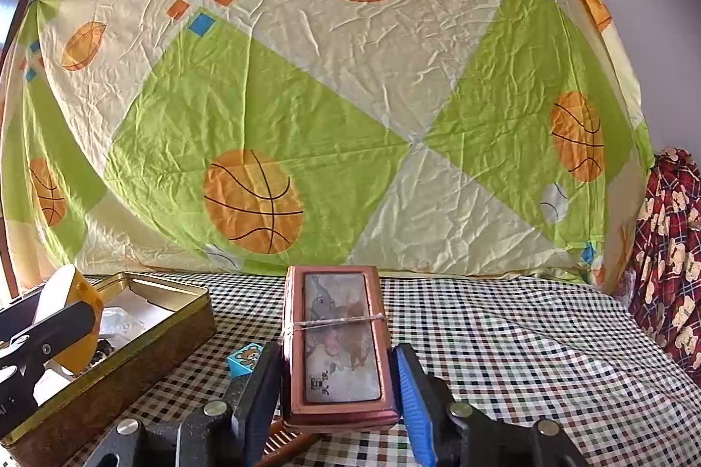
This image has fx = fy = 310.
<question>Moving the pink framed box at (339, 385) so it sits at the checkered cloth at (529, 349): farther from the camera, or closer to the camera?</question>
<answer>Farther</answer>
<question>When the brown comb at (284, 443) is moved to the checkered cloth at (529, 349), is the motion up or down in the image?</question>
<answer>Up</answer>
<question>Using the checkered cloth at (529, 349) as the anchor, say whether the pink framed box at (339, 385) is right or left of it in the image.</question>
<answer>Left</answer>
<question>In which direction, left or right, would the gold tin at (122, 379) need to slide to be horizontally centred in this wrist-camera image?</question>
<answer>Right</answer>
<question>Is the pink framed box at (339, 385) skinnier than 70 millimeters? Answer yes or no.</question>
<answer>Yes</answer>
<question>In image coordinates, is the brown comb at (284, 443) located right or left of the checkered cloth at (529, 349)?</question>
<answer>Left</answer>
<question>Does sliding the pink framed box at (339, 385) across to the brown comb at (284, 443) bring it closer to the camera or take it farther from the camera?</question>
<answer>Farther</answer>
